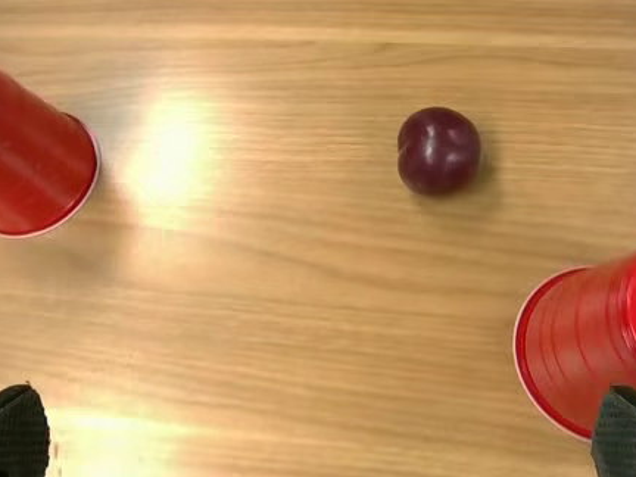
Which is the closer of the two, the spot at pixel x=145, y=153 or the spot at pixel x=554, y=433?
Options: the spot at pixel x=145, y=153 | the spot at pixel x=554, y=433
the spot at pixel x=554, y=433
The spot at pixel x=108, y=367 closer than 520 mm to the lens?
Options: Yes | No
Yes
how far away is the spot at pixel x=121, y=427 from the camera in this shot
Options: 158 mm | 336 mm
336 mm
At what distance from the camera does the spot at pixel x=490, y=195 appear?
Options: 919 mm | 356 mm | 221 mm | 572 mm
356 mm
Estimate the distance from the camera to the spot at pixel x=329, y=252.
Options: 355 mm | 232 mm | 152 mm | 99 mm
355 mm
